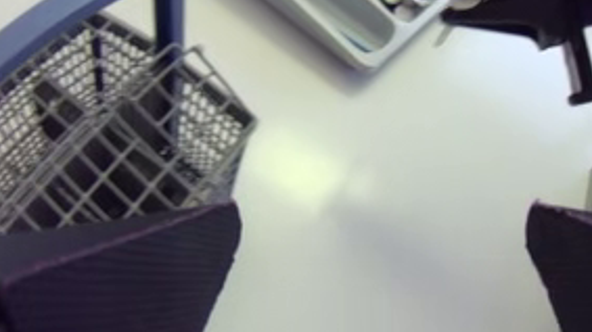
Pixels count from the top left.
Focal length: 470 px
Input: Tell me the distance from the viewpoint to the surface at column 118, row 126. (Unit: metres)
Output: Around 0.258m.
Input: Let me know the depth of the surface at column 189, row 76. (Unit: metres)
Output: About 0.281m.
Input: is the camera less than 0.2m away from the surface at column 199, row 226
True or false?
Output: True.
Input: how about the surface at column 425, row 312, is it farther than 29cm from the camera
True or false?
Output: True.
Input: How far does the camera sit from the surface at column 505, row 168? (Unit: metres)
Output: About 0.473m from the camera.
